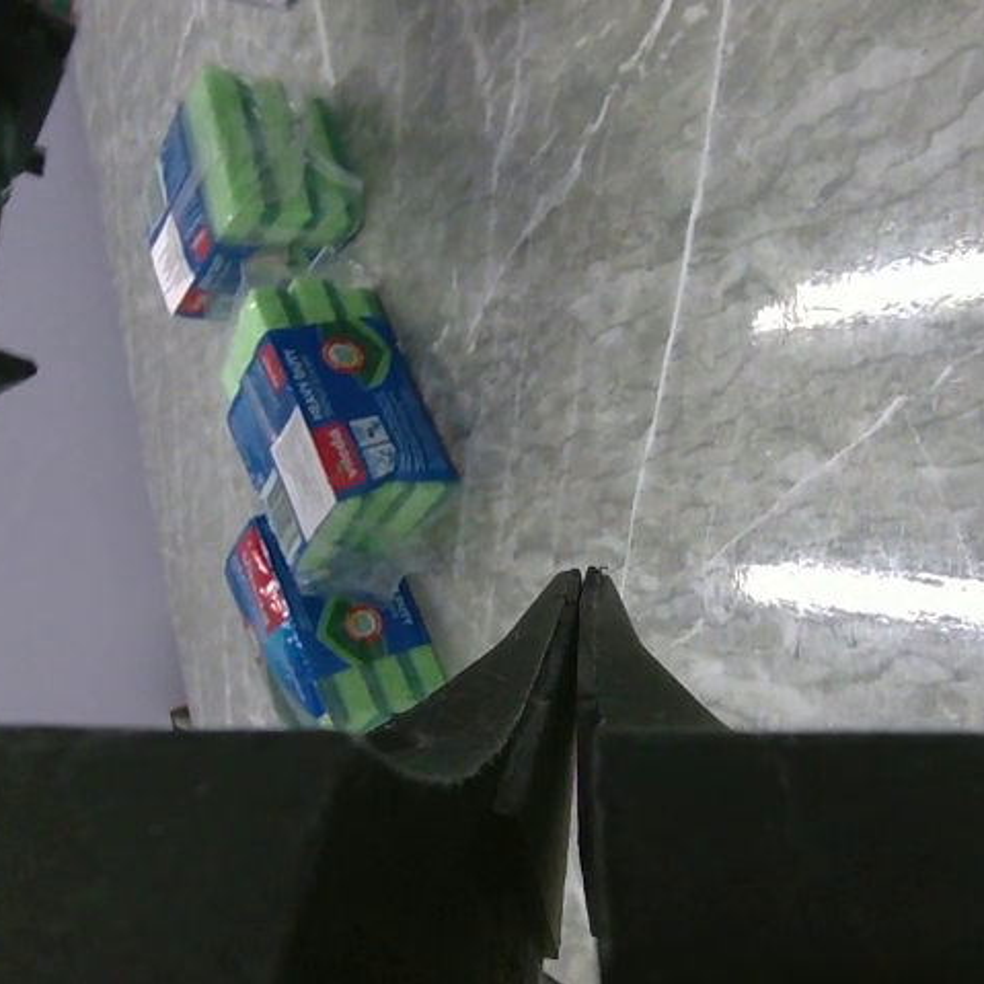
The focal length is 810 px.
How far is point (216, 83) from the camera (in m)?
0.362
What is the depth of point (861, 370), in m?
0.224
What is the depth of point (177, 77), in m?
0.551
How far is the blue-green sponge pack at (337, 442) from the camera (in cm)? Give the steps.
Physical span ≈ 14.4 cm
Edges: (269, 291), (399, 577)
Span in pixels = √((399 − 269)² + (577 − 291)²) = 314 px
Distance = focal length × physical span / span in pixels = 810 × 14.4 / 314 = 37.1 cm
